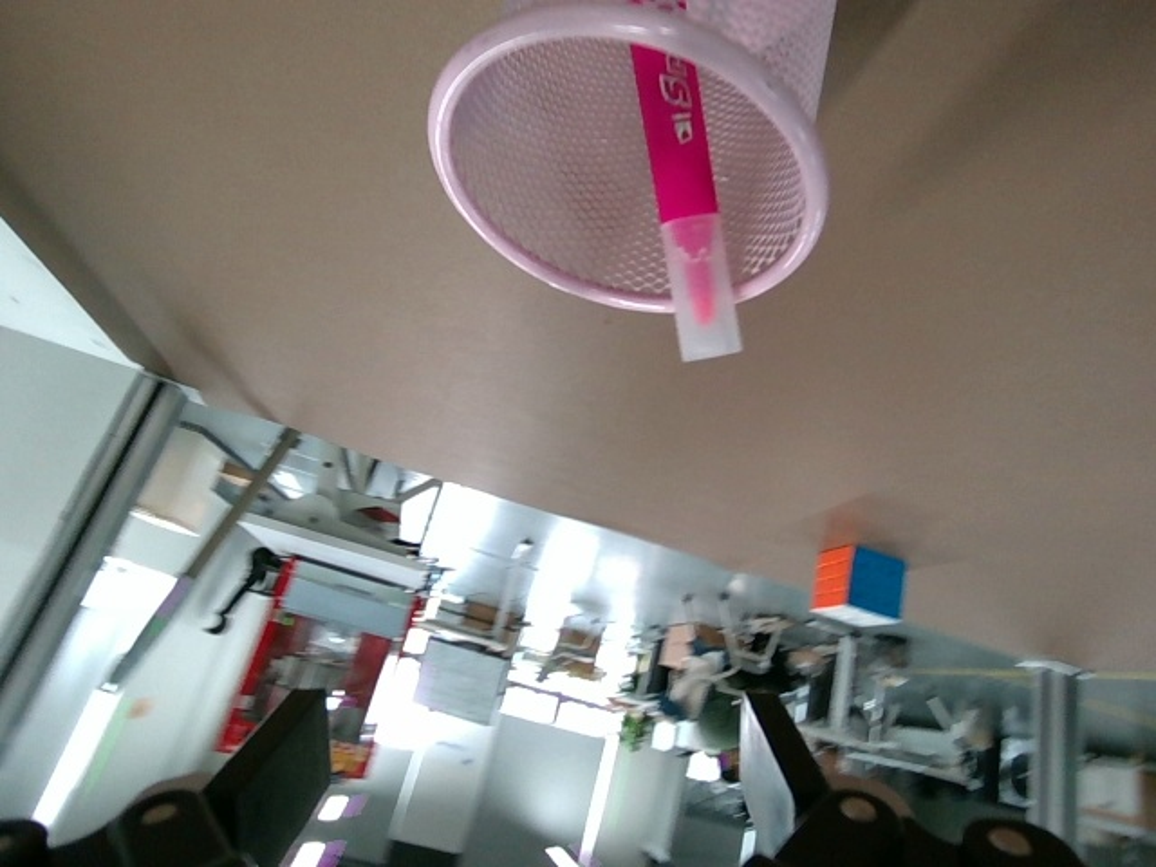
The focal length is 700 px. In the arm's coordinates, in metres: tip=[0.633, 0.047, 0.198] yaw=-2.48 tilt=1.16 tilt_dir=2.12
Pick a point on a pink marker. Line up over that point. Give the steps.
Pink marker: pixel (669, 80)
Spot straight below the gripper: (641, 315)
Offset right in the image ≈ -0.004 m
Offset up in the image ≈ 0.052 m
Image right, in the arm's axes = (cos(yaw), sin(yaw)) = (cos(-2.48), sin(-2.48)) = (-0.789, -0.614)
Image up, in the arm's axes = (-sin(yaw), cos(yaw)) = (0.614, -0.789)
Move = offset right × image right + offset up × image up = -0.004 × (-0.789, -0.614) + 0.052 × (0.614, -0.789) = (0.035, -0.039) m
Target = tip + move = (0.633, 0.047) + (0.035, -0.039) = (0.668, 0.008) m
Distance to move = √(0.035² + (-0.039)²) = 0.052 m
Lined up before moving (within 0.02 m)? 0.052 ≥ 0.02, so no
